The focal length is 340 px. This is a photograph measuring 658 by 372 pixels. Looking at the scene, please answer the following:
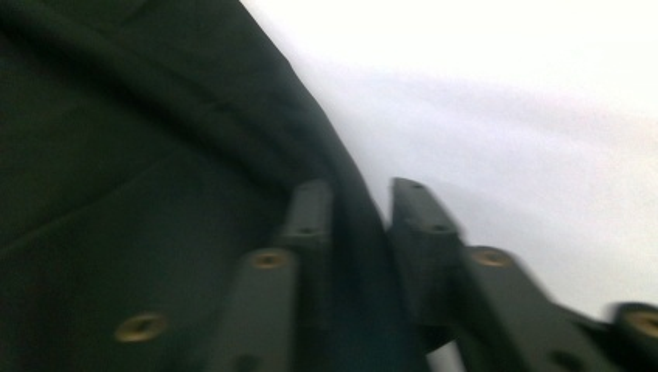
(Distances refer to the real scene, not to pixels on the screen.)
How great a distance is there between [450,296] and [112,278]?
0.356 ft

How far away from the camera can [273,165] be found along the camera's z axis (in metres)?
0.134

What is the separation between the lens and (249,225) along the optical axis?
12.5 centimetres

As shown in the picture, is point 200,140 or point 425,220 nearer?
point 425,220

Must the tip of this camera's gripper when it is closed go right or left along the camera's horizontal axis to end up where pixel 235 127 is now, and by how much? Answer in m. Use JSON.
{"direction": "left", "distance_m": 0.049}

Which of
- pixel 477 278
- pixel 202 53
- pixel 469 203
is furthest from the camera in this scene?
pixel 202 53

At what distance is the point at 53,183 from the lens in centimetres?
13.4

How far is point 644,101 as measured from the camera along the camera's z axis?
13.9 cm

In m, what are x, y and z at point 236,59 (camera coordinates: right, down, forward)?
(-0.045, -0.062, 0.165)

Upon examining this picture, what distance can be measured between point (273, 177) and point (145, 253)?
2.12 inches

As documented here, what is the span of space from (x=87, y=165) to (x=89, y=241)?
1.44 inches

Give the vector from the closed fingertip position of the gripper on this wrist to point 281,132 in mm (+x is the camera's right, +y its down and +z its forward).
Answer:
(-28, -28, 26)

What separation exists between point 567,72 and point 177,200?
0.176 m

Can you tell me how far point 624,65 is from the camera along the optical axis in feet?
0.484

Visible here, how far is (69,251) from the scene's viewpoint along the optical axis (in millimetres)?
120

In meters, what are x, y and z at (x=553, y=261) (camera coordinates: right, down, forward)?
(0.078, 0.026, 0.116)

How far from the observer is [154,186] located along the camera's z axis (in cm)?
13.8

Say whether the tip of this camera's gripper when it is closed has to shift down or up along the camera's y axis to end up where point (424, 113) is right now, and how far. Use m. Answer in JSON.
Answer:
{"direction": "up", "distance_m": 0.038}

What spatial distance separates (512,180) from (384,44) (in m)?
0.087

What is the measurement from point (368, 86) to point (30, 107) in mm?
163

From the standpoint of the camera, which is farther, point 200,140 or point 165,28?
point 165,28

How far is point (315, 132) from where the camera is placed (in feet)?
0.439

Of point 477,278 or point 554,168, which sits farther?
point 554,168

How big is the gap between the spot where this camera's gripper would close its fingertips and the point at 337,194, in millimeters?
7

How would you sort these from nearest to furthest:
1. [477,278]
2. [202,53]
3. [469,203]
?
1. [477,278]
2. [469,203]
3. [202,53]

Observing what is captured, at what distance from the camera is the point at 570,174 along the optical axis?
0.422 ft

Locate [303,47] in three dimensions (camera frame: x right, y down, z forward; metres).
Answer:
(-0.012, -0.069, 0.168)
